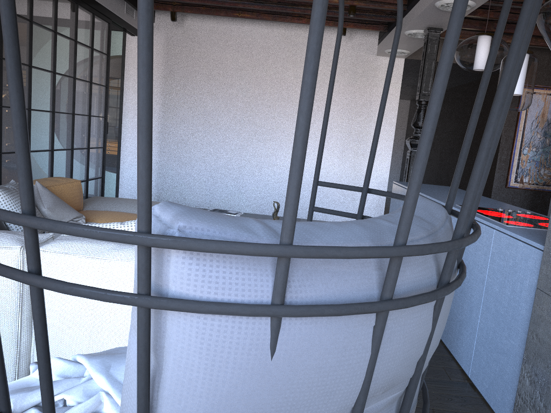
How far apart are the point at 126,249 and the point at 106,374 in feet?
4.13

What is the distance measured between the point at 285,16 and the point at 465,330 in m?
4.70

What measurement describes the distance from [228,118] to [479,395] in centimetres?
533

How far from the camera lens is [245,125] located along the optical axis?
6.91m

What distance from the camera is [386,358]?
0.51 metres

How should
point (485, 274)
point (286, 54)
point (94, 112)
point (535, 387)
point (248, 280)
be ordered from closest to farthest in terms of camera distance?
point (248, 280)
point (535, 387)
point (485, 274)
point (94, 112)
point (286, 54)

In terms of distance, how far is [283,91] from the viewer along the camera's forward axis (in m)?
6.82

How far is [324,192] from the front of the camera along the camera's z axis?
7.01 metres

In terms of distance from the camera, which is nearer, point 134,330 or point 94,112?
point 134,330

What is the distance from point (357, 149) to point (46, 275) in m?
5.56

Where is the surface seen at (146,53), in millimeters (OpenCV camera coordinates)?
(-98, -118, 362)

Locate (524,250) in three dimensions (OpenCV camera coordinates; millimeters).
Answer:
(1091, 178, 2086)

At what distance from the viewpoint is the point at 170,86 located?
6864 mm

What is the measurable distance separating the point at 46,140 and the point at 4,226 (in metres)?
2.06

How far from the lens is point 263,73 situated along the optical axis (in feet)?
22.3

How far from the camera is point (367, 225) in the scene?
0.57 metres

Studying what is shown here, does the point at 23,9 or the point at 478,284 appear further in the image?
the point at 23,9

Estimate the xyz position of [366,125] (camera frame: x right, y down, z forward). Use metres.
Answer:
(1.31, -1.21, 6.85)

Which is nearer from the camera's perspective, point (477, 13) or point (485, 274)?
point (485, 274)

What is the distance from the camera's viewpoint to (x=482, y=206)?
3.25 meters

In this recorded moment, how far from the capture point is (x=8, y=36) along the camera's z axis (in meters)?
0.40

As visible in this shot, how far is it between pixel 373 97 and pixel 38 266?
6.74 metres

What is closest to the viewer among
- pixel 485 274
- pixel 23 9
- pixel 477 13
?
pixel 485 274
